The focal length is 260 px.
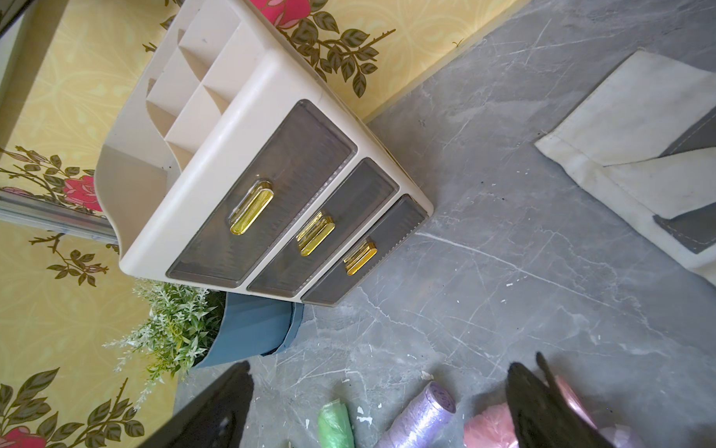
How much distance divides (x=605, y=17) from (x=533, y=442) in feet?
1.424

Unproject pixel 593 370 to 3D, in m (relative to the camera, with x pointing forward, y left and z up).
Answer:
(0.212, -0.200, -0.117)

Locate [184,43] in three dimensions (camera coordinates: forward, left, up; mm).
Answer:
(226, 142, 139)

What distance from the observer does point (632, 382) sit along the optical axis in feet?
0.644

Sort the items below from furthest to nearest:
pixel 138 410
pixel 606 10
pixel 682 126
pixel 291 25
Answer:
1. pixel 138 410
2. pixel 291 25
3. pixel 606 10
4. pixel 682 126

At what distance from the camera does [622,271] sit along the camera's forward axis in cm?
22.0

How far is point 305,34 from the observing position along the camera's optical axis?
0.405 metres

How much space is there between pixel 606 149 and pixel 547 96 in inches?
3.78

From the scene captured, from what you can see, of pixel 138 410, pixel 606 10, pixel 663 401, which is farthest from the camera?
pixel 138 410

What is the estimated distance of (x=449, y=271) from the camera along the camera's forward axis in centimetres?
31.4

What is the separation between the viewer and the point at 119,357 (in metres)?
0.608

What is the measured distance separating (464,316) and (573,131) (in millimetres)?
220

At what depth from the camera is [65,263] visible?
601 millimetres

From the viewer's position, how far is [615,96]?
25.9cm

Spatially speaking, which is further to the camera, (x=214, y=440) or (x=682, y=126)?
(x=682, y=126)

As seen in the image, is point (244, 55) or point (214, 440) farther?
point (244, 55)

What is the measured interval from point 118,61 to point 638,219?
0.660 m

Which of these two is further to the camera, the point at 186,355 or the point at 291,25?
the point at 291,25

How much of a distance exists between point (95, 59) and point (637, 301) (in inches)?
27.49

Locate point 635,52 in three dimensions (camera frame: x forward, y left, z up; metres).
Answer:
(0.266, -0.296, 0.171)

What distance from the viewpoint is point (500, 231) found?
11.52 inches

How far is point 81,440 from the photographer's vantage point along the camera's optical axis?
1.737 ft

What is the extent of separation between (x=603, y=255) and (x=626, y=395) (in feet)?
0.351
